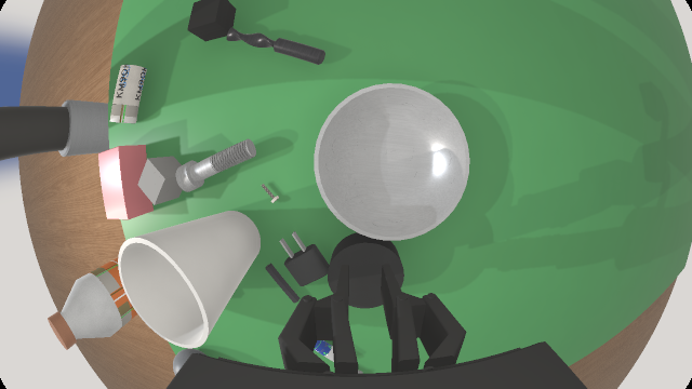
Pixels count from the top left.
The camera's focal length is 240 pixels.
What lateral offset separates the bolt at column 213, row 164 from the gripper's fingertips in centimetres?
I'd say 12.0cm to the left.

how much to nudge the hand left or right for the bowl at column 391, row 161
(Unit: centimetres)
About 2.1cm to the right, I think.

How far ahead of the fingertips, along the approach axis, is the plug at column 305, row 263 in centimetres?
2.7cm along the approach axis.

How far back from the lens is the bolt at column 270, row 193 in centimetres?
It's roughly 19.2cm from the lens.

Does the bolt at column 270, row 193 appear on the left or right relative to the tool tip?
Going by the photo, left.

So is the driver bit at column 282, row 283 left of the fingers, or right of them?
Should be left.

